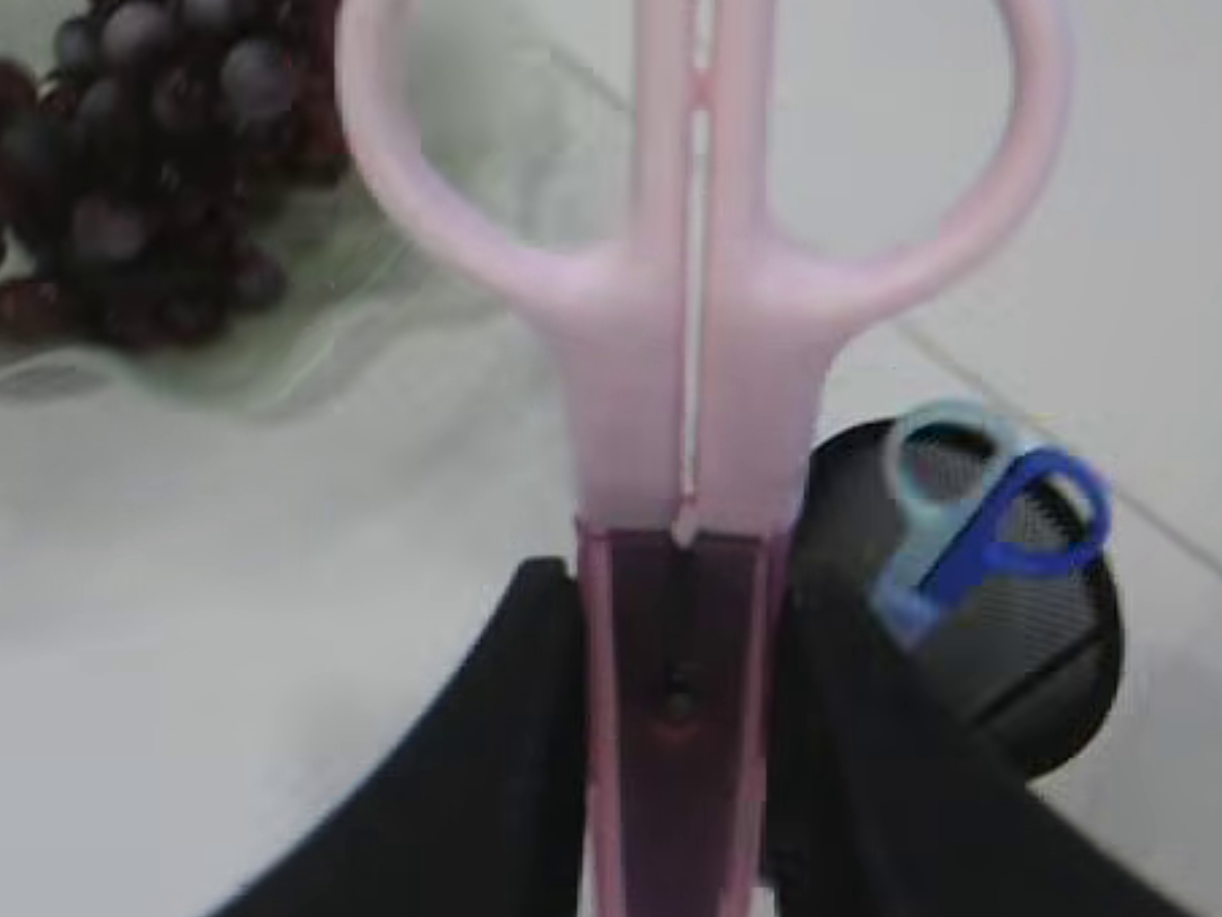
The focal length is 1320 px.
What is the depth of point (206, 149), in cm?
33.9
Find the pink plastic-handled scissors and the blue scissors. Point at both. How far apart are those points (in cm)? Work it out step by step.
Pink plastic-handled scissors: at (683, 516), depth ≈ 10.9 cm
Blue scissors: at (953, 546), depth ≈ 30.3 cm
Gap across the image ≈ 7.1 cm
Depth gap = 30.3 - 10.9 = 19.4 cm
Straight-line distance = √(gap across the image² + depth gap²) = √(7.1² + 19.4²) = 20.7 cm
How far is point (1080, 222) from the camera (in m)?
0.507
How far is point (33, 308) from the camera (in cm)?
35.7
